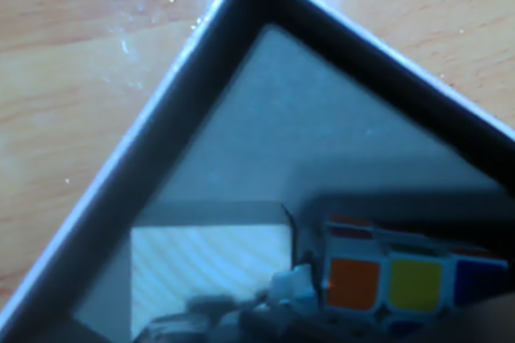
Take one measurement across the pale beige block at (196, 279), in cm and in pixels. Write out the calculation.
True size: about 4.3 cm
Edges: (130, 282), (271, 277)
Apparent size = sqrt((271 - 130)^2 + (282 - 277)^2) = 141 px
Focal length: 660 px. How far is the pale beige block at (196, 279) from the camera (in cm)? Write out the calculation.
Distance from the camera = focal length * true size / apparent size = 660 * 4.3 / 141 = 20.1 cm
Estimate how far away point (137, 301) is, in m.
0.205
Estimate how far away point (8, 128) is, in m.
0.257
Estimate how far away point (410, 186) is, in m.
0.257
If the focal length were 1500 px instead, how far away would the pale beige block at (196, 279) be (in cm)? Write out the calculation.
Distance from the camera = focal length * true size / apparent size = 1500 * 4.3 / 141 = 45.7 cm
